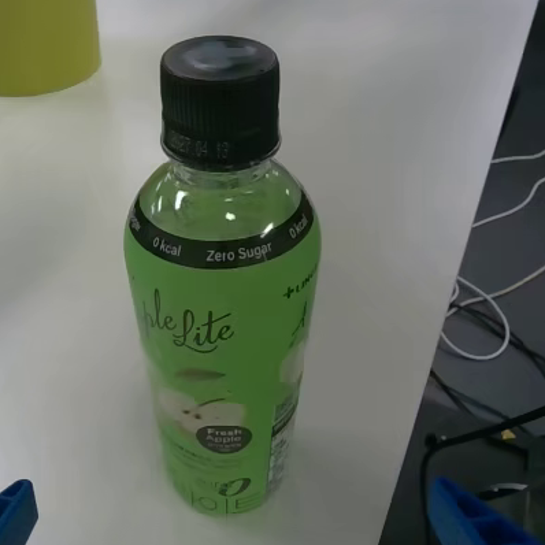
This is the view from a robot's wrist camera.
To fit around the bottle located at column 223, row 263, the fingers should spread 59 mm.
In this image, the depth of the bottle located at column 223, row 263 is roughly 146 mm.
